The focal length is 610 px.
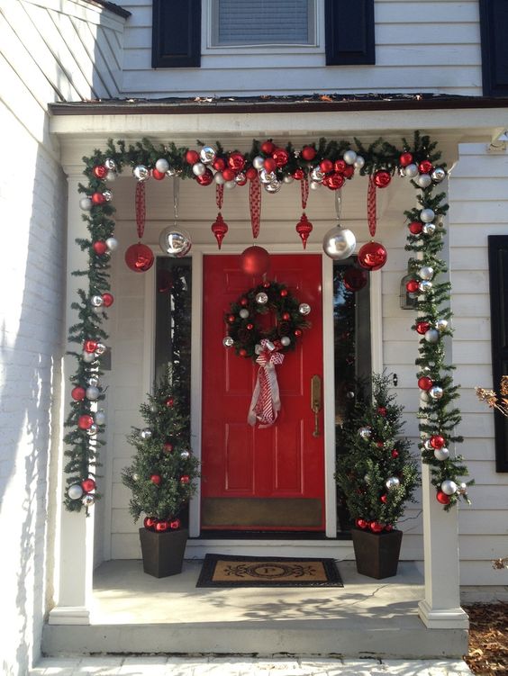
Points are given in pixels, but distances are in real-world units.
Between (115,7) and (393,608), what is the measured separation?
4630mm

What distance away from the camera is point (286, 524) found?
4613mm

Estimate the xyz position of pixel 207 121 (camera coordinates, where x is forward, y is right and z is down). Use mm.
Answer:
(3332, -254, -1187)

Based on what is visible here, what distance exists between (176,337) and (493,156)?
9.21 ft

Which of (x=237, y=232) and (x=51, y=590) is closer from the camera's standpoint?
(x=51, y=590)

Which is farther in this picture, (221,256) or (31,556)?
(221,256)

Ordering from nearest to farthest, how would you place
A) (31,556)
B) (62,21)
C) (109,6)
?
1. (31,556)
2. (62,21)
3. (109,6)

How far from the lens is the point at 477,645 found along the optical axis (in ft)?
11.8

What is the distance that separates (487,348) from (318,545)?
1.94 metres

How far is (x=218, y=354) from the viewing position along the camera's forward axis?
4.75 metres

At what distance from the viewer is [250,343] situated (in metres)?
4.64

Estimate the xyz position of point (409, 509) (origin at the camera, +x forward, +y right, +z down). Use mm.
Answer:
(4504, 1149, 1272)

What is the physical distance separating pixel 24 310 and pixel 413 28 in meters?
3.82

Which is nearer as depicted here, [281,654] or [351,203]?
[281,654]

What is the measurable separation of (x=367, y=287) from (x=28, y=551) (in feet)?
9.89

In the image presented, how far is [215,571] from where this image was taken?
4172 mm

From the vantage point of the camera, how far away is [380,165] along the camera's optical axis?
11.2 ft

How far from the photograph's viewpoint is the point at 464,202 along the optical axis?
15.3 feet

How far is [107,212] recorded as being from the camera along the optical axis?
3.41 m

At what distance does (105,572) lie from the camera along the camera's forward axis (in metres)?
4.18

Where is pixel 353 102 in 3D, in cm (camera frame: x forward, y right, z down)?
(329, 54, -128)

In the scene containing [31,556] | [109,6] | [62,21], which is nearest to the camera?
[31,556]

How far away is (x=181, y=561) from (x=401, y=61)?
4117 mm
